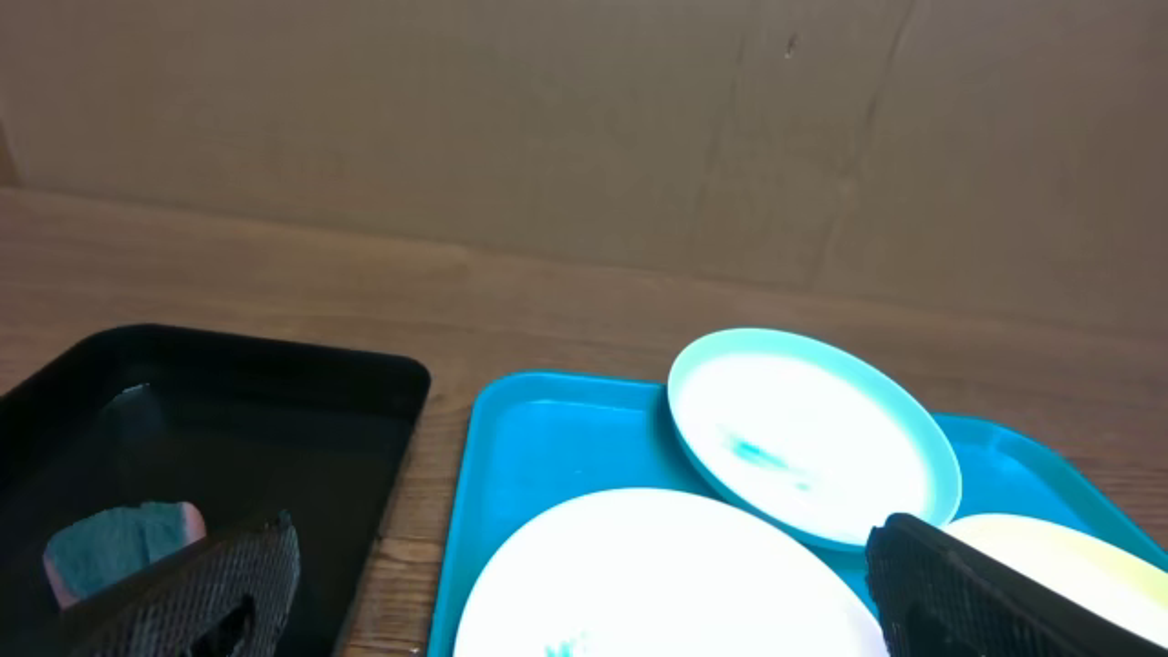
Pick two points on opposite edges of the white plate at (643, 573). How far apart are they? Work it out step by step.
Physical size ≈ 16.7 cm
Opposite edges: (482, 573), (831, 573)
Apparent size = 831 - 482 = 349 px
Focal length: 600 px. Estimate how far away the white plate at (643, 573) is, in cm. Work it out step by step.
Distance = focal length · physical size / apparent size = 600 · 16.7 / 349 = 28.7 cm
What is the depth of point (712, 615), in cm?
27.6
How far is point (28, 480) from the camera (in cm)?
27.9
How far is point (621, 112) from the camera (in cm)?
55.5
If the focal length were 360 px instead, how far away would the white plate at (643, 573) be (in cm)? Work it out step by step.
Distance = focal length · physical size / apparent size = 360 · 16.7 / 349 = 17.2 cm
